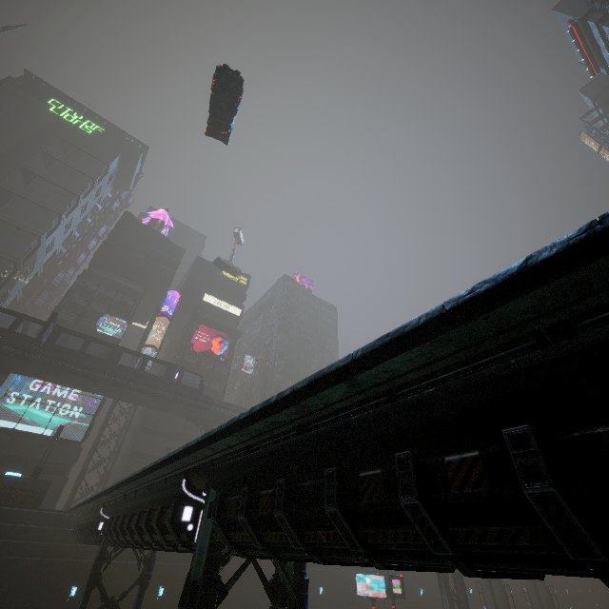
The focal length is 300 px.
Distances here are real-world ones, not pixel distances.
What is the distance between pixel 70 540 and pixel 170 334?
1719 inches

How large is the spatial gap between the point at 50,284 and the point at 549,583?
122 metres

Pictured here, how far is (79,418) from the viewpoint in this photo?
36.6 metres

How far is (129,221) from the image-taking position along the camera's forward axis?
5484cm

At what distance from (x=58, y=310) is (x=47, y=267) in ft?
117

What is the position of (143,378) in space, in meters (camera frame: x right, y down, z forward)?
(-17.99, 8.23, 33.97)

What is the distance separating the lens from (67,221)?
56.3 metres

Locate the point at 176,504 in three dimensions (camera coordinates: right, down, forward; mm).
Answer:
(-3789, 5931, 9016)

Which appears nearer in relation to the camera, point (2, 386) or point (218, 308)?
point (2, 386)

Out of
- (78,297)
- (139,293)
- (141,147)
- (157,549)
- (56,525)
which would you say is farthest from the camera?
(141,147)

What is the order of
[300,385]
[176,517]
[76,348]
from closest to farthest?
[300,385], [176,517], [76,348]

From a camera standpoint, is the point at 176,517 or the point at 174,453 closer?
the point at 174,453

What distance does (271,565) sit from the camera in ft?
105

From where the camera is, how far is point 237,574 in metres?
7.38

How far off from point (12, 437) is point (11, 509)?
13.1 meters

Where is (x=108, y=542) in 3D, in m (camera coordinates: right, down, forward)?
(-9.97, 12.10, 15.45)

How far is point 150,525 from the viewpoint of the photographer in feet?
34.4

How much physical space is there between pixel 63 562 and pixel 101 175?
66891 mm

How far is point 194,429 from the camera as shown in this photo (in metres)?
44.2

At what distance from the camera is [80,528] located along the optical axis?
21.5m

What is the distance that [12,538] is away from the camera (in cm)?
2256

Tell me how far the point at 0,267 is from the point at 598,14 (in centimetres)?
8156
